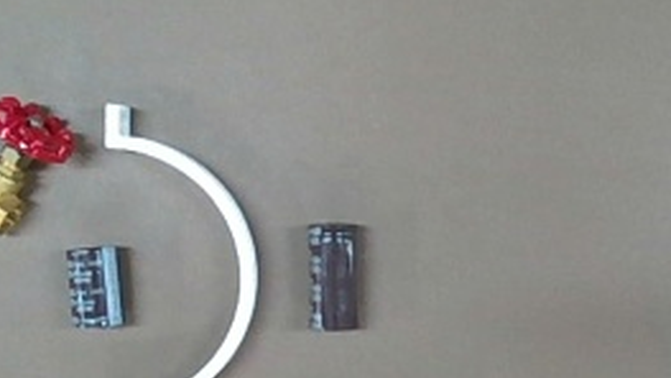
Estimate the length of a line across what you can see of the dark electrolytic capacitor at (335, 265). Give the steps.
True size ≈ 6.1 cm
Edge pixels: (335, 223), (335, 330)
Size in the image = 330 − 223 = 107 px
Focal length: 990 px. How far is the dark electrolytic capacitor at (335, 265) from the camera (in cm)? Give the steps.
Depth = focal length × true size ÷ size in the image = 990 × 6.1 ÷ 107 = 56.4 cm
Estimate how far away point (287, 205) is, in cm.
59.2
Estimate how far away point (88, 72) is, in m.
0.587
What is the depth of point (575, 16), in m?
0.587
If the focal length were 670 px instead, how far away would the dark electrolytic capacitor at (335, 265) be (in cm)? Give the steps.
Depth = focal length × true size ÷ size in the image = 670 × 6.1 ÷ 107 = 38.2 cm
